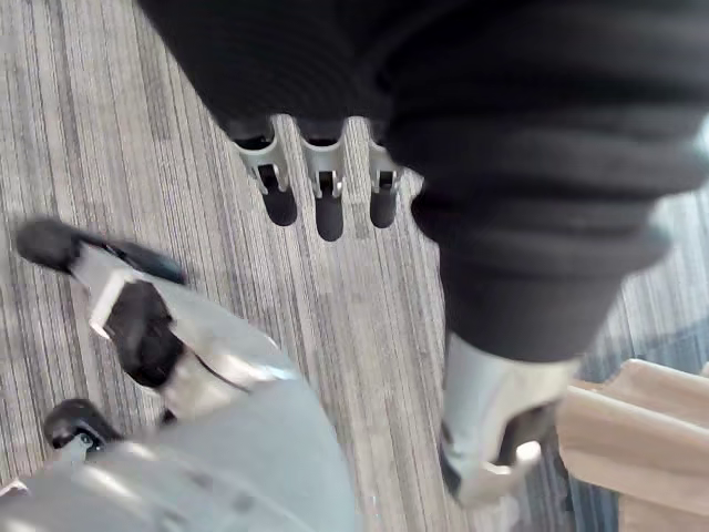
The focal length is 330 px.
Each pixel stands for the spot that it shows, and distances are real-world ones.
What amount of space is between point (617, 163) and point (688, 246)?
4.470 ft

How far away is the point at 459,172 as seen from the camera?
0.050 meters

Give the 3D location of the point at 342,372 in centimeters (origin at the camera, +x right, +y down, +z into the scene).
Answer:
(-3.8, 17.9, 61.9)

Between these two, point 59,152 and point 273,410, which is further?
point 59,152

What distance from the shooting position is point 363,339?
0.639 meters

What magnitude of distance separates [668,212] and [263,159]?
1318 millimetres

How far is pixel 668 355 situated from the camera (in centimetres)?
93.2

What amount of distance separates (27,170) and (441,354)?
75.5cm

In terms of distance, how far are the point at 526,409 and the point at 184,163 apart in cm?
63.1

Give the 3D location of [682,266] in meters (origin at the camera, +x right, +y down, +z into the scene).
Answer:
(0.954, -0.030, 0.995)

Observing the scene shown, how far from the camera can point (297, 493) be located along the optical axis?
0.558 ft

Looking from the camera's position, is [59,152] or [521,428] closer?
[521,428]

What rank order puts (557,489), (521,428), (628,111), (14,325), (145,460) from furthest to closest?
(557,489)
(14,325)
(145,460)
(521,428)
(628,111)

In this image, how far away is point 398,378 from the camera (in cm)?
65.7

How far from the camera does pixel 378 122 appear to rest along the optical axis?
67 mm

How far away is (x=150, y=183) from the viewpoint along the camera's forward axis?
0.537 m

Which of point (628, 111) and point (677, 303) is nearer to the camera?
point (628, 111)

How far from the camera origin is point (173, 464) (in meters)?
0.152

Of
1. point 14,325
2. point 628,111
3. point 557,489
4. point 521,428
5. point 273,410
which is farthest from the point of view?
point 557,489

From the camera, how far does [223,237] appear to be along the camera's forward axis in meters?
0.568

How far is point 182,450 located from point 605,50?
20.0 cm

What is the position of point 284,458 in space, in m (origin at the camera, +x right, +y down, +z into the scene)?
(-0.043, 0.098, 0.181)

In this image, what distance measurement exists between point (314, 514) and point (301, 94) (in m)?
0.188
